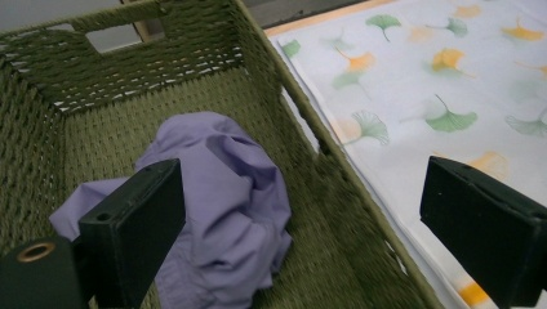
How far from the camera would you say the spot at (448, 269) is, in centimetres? 24.7 centimetres
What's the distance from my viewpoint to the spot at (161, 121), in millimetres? 348 millimetres
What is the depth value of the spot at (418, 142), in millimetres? 318 millimetres
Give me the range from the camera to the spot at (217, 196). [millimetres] 218 millimetres
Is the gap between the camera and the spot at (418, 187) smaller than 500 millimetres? Yes
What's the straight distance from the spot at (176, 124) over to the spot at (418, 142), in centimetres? 26.4 centimetres
